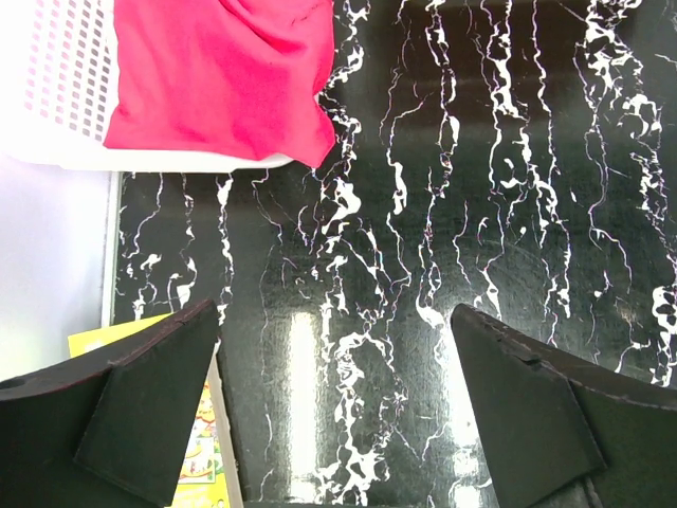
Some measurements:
Looking at this image, if the gripper moves 17 in forward, will the fingertips travel beyond the white basket @ 59,71? Yes.
Keeping the red cloth @ 222,76 where it is, which way must the white basket @ 59,71 be moved to reach it, right or left? Right.
